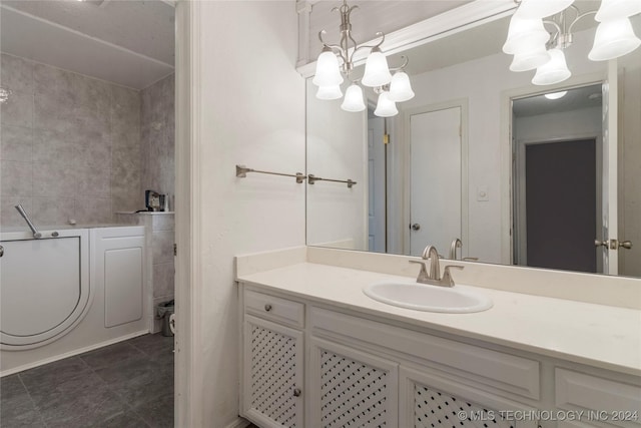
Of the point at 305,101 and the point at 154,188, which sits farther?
the point at 154,188

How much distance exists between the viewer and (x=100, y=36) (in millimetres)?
2350

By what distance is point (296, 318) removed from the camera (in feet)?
4.09

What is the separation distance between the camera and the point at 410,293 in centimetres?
133

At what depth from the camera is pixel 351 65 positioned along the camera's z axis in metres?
1.52

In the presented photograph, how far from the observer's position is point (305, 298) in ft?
3.95

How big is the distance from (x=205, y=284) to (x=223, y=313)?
19 centimetres

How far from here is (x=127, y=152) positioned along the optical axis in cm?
323

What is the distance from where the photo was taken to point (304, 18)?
1.81m

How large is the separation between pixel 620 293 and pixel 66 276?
321cm

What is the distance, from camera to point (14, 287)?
1986 mm

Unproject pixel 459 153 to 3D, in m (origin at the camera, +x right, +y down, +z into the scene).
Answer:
(0.68, -0.30, 1.44)

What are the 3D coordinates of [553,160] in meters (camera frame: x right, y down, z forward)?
(0.97, -0.22, 1.22)

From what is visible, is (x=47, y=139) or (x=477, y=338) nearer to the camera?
(x=477, y=338)

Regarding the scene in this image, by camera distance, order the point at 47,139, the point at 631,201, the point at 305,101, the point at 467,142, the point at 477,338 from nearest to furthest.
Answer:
the point at 477,338
the point at 631,201
the point at 467,142
the point at 305,101
the point at 47,139

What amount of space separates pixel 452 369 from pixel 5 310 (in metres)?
2.72

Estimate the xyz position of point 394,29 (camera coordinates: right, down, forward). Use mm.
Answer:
(376, -940, 1491)

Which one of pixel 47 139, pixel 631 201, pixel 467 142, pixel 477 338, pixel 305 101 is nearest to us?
pixel 477 338

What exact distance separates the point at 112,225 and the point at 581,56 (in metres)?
3.52

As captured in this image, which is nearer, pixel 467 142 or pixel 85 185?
pixel 467 142

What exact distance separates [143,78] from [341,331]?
10.9ft

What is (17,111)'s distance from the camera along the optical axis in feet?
8.43

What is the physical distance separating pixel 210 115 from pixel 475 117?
1.25 metres
